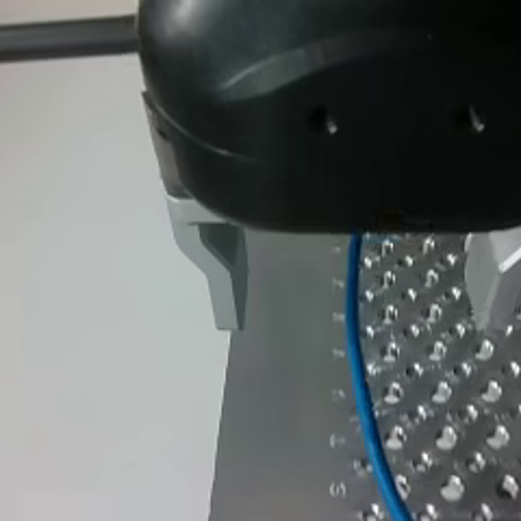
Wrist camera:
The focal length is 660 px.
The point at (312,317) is 0.0 cm above the table.
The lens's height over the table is 24.9 cm.
